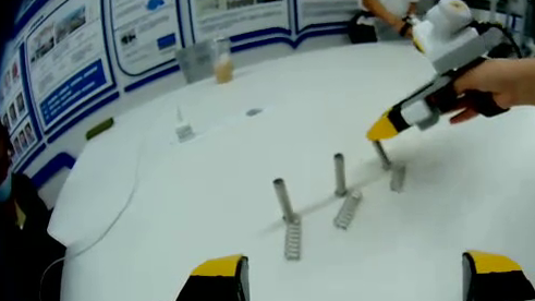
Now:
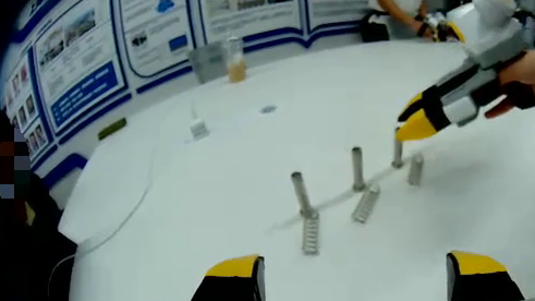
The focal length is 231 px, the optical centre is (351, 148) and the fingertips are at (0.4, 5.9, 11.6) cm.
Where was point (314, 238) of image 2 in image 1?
[296, 243]
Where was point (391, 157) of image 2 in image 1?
[374, 163]
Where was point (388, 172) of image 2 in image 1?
[370, 178]
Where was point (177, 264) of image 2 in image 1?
[163, 267]
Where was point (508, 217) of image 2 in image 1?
[490, 222]
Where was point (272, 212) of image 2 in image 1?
[256, 217]
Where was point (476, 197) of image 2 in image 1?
[458, 203]
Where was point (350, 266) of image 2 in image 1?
[332, 271]
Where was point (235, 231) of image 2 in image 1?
[220, 235]
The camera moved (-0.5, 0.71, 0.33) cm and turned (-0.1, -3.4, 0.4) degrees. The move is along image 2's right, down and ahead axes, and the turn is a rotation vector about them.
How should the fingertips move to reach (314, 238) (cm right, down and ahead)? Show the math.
Same point in image 1: (296, 243)
Lens distortion: small
Corrected for the turn = (296, 243) rotated by (0.1, 3.4, -0.4) degrees = (311, 242)
Shift in y = 242 - 238 = 4 px, too small to triangulate
Estimated depth ~ 22.5 cm
Right of the camera ~ -3.9 cm
Down from the camera ~ 9.4 cm
Offset = (right, down, depth) - fingertips = (-3.9, 9.4, 22.5) - (0.4, 5.9, 11.6) = (-4.3, 3.5, 10.9) cm
Between the fingers? no
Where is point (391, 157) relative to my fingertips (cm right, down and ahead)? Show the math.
Same point in image 1: (374, 163)
Lens distortion: small
Corrected for the turn = (374, 163) rotated by (0.1, 3.4, -0.4) degrees = (388, 162)
Shift in y = 162 - 157 = 5 px, too small to triangulate
Estimated depth ~ 33.8 cm
Right of the camera ~ 6.0 cm
Down from the camera ~ 1.4 cm
Offset = (right, down, depth) - fingertips = (6.0, 1.4, 33.8) - (0.4, 5.9, 11.6) = (5.6, -4.5, 22.2) cm
Between the fingers? no
